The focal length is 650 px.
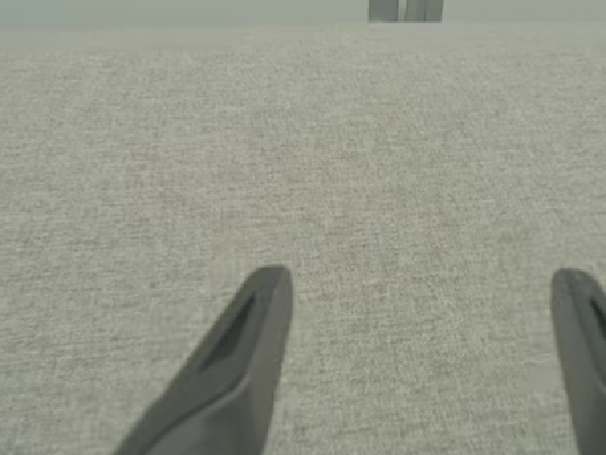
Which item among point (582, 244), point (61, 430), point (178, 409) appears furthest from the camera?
point (582, 244)

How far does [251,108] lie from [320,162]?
51mm

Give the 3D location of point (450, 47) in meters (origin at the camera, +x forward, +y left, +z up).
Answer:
(0.325, -0.075, 0.092)

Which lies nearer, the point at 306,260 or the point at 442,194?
the point at 306,260

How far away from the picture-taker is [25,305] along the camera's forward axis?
0.189 metres

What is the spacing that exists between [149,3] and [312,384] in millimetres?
582

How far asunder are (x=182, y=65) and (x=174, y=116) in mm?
52

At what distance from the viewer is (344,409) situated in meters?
0.156

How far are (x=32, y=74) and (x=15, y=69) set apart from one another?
0.012 m

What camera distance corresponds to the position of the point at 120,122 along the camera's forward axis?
0.264 m

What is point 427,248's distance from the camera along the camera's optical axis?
19.7cm

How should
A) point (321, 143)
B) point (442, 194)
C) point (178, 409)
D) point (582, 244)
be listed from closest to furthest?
point (178, 409), point (582, 244), point (442, 194), point (321, 143)

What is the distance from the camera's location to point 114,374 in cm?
16.9

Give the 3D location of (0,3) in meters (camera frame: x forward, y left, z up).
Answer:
(0.654, 0.279, 0.210)

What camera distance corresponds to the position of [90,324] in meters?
0.182

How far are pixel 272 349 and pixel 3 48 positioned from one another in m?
0.303

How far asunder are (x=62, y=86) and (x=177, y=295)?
0.491 ft

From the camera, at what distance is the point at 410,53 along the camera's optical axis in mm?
316

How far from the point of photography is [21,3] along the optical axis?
2.150 feet

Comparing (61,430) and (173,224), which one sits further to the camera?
(173,224)

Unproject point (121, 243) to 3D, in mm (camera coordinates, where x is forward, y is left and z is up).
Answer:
(207, 54, -5)

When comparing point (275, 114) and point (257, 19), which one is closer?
point (275, 114)

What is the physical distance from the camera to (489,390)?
0.157 m
